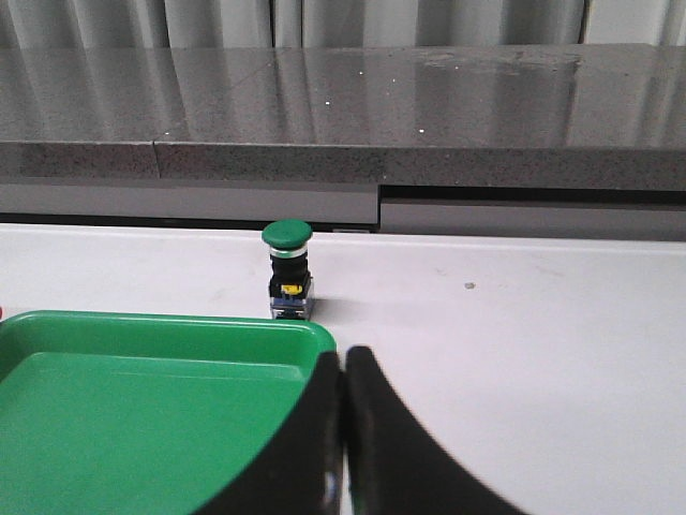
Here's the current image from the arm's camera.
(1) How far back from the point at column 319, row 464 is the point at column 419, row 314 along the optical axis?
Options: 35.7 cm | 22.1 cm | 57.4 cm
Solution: 35.7 cm
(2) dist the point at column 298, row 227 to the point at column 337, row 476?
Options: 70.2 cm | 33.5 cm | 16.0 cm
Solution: 33.5 cm
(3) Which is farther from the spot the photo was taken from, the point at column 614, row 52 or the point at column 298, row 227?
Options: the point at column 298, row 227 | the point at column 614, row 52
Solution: the point at column 614, row 52
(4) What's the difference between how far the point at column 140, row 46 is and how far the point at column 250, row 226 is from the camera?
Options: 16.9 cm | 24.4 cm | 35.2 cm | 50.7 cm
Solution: 50.7 cm
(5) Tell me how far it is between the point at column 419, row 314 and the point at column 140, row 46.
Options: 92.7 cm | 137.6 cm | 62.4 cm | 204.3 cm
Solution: 92.7 cm
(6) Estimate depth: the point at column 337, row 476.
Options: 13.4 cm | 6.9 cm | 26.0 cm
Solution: 6.9 cm
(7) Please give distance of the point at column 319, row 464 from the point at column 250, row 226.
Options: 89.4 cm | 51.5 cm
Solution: 51.5 cm
